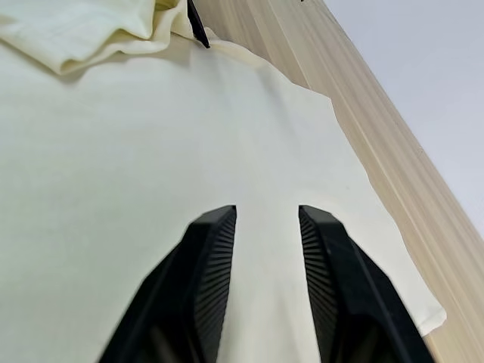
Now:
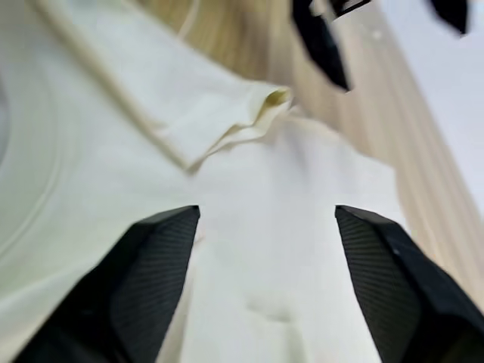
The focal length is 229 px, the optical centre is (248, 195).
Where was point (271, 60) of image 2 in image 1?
out of view
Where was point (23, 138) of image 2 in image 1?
out of view
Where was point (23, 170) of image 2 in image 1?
out of view
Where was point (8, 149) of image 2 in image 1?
out of view
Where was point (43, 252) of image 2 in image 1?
out of view
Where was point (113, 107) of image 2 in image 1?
out of view
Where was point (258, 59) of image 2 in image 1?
out of view
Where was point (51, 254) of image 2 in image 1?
out of view
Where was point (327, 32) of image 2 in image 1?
out of view
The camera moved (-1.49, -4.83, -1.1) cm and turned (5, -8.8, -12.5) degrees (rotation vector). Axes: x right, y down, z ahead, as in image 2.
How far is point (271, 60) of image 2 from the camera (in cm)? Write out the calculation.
Match in image 1: out of view, so can't triangulate
Depth by eye ≈ 30.6 cm
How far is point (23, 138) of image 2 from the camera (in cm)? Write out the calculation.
Match in image 1: out of view, so can't triangulate
Depth by eye ≈ 10.8 cm
